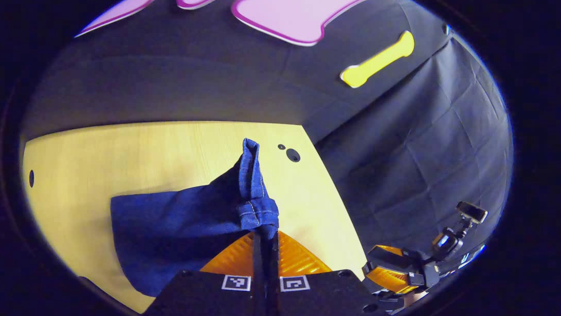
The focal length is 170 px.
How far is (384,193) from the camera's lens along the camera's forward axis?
67.1cm

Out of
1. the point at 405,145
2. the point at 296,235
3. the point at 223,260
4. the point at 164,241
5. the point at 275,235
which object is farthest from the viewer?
the point at 405,145

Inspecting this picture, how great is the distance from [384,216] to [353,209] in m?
0.19

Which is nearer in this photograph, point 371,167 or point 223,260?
point 223,260

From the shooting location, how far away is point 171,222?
7.79 inches

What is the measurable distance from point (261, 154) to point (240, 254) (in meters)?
0.34

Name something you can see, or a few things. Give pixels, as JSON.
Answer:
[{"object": "cuffs", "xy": [252, 187]}]

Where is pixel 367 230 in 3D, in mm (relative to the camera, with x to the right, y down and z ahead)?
(505, 458, 755)

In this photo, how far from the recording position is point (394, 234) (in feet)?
2.15

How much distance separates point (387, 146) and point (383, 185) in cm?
20.8

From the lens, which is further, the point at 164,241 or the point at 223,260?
the point at 164,241

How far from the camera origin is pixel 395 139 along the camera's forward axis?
585 millimetres

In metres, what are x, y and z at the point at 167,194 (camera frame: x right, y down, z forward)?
(-0.191, 0.071, 0.227)

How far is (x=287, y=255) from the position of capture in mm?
94

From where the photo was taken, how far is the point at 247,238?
0.11m

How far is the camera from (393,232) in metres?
0.66

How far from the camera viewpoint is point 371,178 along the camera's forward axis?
702mm

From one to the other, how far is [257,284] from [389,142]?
2.461ft
